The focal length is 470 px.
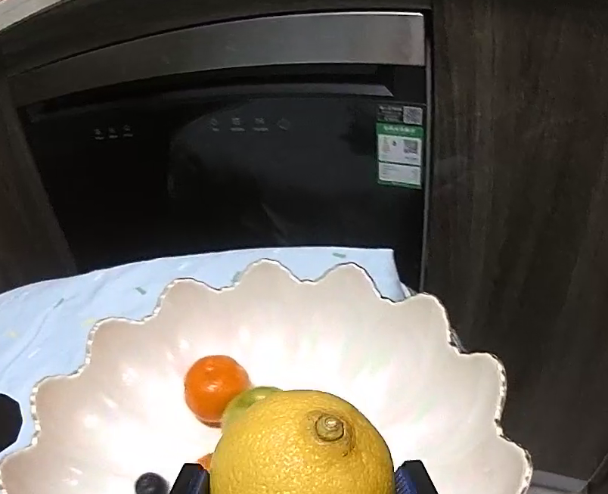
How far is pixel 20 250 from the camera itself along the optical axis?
2.264ft

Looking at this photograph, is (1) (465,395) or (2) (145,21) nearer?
(1) (465,395)

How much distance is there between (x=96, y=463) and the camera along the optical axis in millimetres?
252

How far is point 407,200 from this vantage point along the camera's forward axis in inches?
18.36

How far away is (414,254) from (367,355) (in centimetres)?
22.8

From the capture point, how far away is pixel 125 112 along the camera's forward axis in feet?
1.759

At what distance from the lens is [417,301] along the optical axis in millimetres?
280

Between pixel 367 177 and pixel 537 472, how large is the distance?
540 mm

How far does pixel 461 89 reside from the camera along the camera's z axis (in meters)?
0.382

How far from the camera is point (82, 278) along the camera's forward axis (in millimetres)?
464

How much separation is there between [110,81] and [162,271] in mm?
260

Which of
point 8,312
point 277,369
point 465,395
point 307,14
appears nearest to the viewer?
point 465,395

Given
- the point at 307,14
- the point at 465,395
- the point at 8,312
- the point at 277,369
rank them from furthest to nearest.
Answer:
1. the point at 8,312
2. the point at 307,14
3. the point at 277,369
4. the point at 465,395

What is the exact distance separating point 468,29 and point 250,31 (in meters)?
0.201

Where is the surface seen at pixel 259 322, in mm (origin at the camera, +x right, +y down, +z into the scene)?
(-32, 53, 322)

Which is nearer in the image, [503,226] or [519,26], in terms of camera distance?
[519,26]

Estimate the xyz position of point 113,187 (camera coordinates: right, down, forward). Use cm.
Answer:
(-26.7, -9.4, 62.1)

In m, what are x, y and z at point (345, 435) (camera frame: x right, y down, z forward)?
(0.010, 0.042, 0.097)

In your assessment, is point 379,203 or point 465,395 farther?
point 379,203

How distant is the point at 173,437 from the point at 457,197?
336 mm

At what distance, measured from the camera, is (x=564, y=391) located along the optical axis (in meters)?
0.506

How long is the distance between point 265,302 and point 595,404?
46.3 cm

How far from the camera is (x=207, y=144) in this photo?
52.2cm
